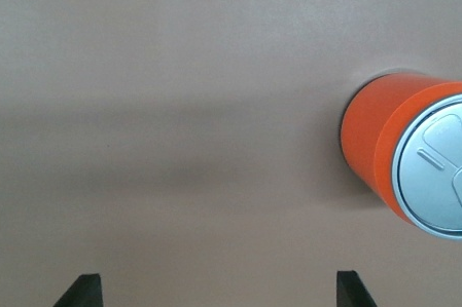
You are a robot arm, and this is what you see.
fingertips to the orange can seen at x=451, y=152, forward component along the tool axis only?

I'd say 25.8 cm.

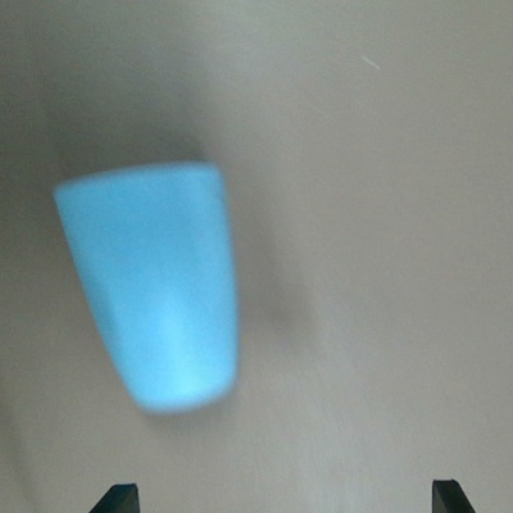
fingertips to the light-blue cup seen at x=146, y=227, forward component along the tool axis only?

I'd say 5.1 cm.

